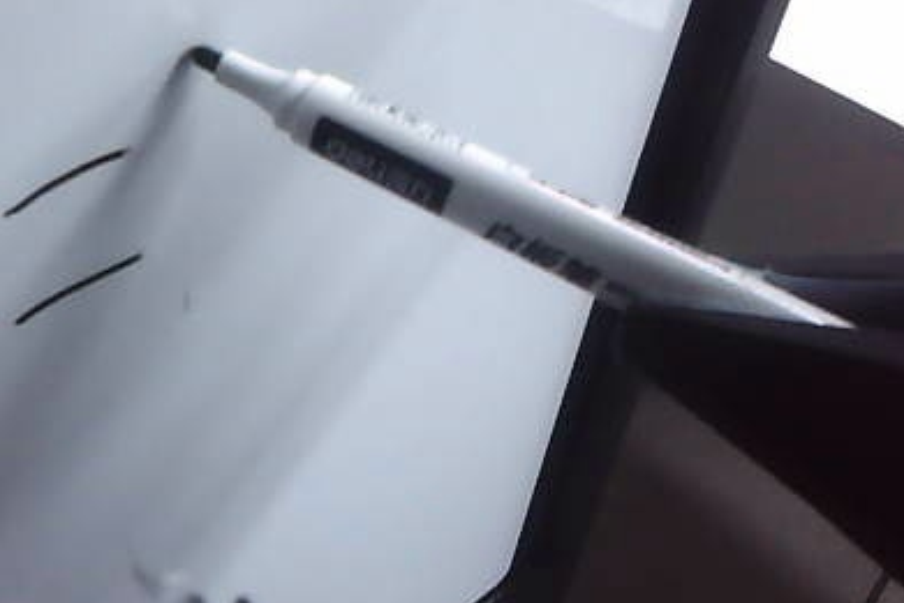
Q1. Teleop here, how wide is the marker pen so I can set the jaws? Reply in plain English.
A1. Roughly 14 millimeters.

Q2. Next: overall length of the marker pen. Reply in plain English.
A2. Estimated 111 millimeters.

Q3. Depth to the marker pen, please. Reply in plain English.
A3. I'd estimate 181 millimeters.

